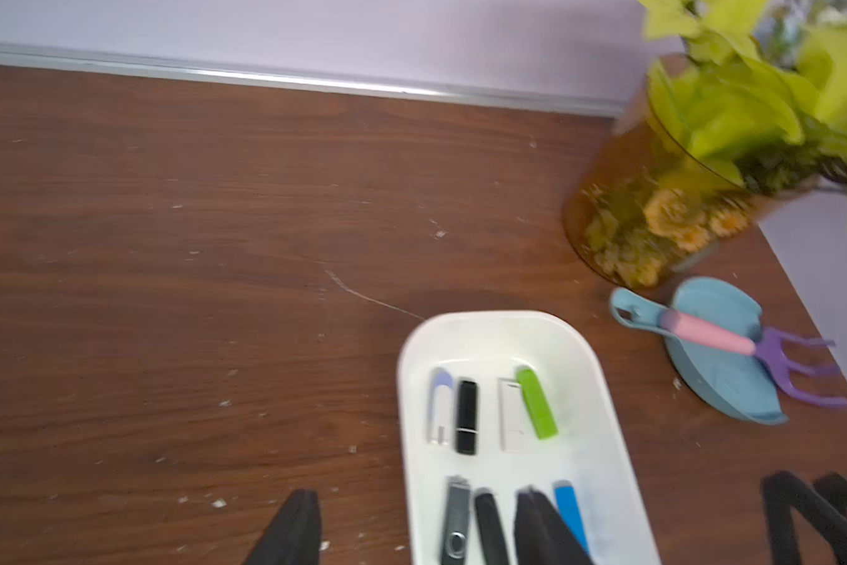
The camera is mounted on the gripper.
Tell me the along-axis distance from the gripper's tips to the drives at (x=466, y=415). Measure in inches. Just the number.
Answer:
7.7
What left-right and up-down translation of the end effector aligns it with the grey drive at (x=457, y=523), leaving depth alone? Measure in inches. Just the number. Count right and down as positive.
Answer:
(1.1, 8.8)
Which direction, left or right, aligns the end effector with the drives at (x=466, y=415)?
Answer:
right
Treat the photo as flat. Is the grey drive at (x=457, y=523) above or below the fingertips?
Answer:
below
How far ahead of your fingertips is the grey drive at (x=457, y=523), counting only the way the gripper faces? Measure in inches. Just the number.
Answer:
5.3
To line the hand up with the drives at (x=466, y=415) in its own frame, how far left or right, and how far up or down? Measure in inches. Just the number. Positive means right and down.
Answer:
(1.6, 7.3)
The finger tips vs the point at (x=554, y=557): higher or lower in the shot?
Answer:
higher
